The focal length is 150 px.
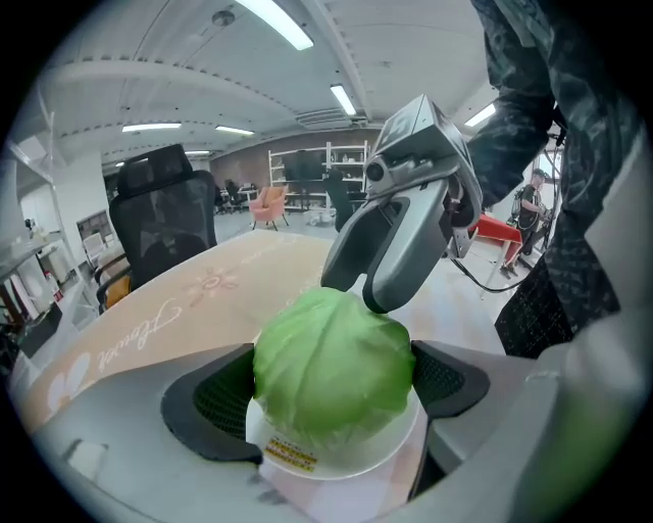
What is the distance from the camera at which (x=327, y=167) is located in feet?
11.939

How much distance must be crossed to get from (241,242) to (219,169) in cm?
666.2

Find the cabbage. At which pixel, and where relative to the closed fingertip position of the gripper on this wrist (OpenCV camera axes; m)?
(332,367), offset (-0.006, 0.002, -0.037)

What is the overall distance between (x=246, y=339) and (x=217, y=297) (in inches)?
3.82

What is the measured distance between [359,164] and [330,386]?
169.33 inches

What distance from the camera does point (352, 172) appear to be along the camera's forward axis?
11.704 feet

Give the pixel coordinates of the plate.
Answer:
(336, 454)

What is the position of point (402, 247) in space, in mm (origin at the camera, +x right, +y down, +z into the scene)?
(38, -8, 76)

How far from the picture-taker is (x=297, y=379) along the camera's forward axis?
0.231ft

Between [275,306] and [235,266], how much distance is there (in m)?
0.154

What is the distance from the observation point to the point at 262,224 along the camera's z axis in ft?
10.870

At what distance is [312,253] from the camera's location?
1.112 ft

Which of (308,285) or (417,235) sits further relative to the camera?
(308,285)

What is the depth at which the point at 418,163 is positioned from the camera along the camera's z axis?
0.103 meters

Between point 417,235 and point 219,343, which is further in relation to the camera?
point 219,343

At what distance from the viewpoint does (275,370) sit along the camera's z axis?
0.076 metres

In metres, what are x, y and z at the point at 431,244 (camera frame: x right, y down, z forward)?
(0.057, -0.011, 0.077)

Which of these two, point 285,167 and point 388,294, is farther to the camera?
point 285,167

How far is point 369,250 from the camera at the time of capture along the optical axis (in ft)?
0.488
